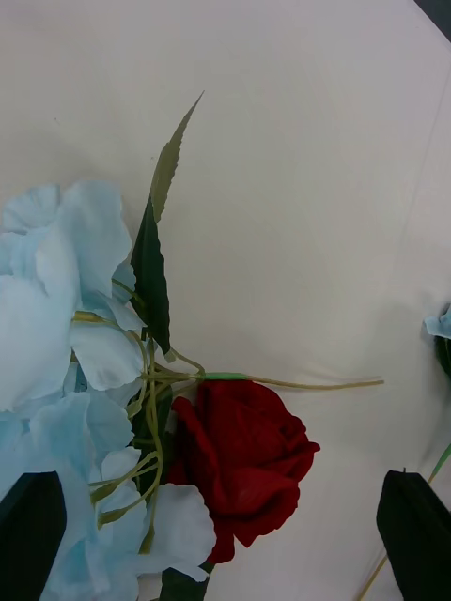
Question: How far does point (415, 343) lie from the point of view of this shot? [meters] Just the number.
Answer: 0.318

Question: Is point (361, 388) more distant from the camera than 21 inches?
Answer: no

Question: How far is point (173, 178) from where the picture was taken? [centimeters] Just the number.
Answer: 20.5

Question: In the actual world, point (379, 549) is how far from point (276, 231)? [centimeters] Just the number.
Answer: 29.6

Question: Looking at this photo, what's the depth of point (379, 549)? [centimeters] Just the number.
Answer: 32.2

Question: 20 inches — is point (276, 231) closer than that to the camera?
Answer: yes

